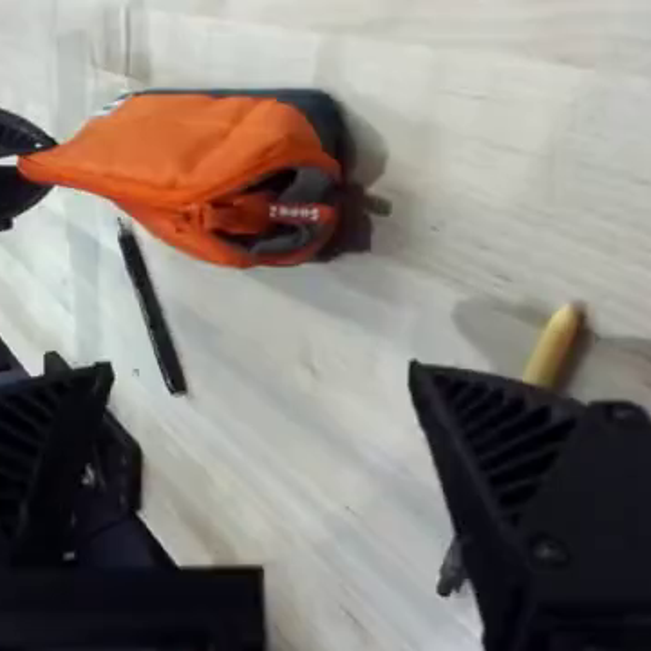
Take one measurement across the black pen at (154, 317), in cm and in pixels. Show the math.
Actual span ≈ 14.1 cm
Edges: (121, 219), (179, 392)
Span in the image = √((179 - 121)² + (392 - 219)²) = 182 px
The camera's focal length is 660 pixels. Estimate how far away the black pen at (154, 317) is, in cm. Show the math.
Distance = focal length · actual span / span in the image = 660 · 14.1 / 182 = 51.1 cm
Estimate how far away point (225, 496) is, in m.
0.45
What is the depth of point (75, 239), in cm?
60.0
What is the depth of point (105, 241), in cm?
54.6
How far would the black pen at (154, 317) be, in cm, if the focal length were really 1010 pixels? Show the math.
Distance = focal length · actual span / span in the image = 1010 · 14.1 / 182 = 78.2 cm
